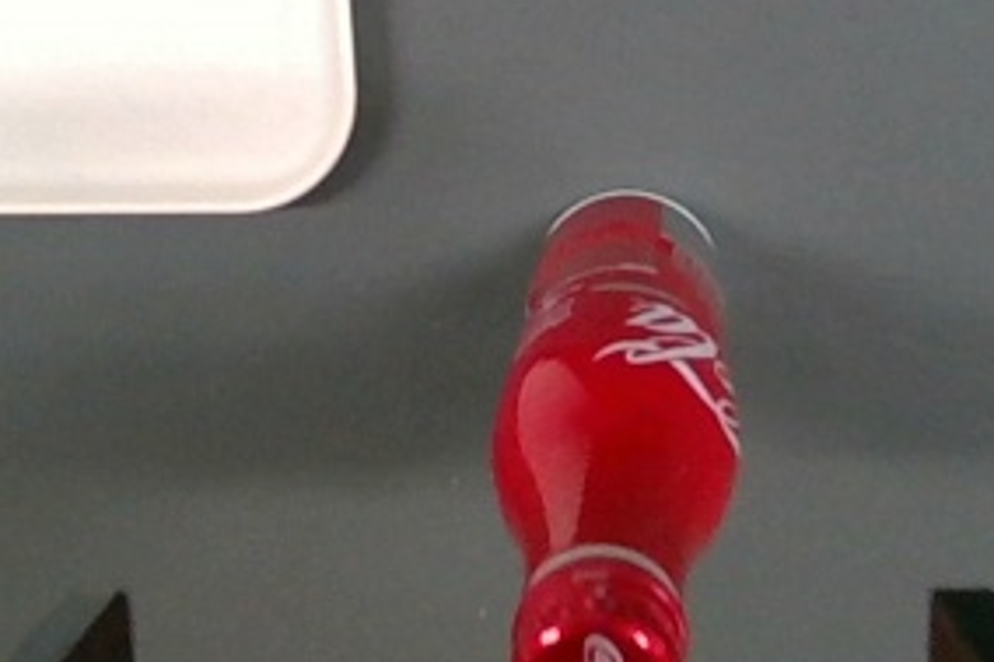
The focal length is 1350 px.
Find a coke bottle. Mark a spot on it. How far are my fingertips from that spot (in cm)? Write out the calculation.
Where the fingertips would meet: pixel (516, 616), depth ≈ 15.5 cm
Coke bottle: pixel (617, 485), depth ≈ 24.6 cm
Ahead = object depth - fingertip depth = 24.6 - 15.5 = 9.1 cm
Right of the fingertips ≈ 1.3 cm
Down from the fingertips ≈ 0.7 cm
Distance = √(ahead² + right² + down²) = √(9.1² + 1.3² + 0.7²) = 9.2 cm
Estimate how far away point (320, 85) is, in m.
0.37
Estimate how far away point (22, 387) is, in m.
0.40
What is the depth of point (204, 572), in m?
0.41
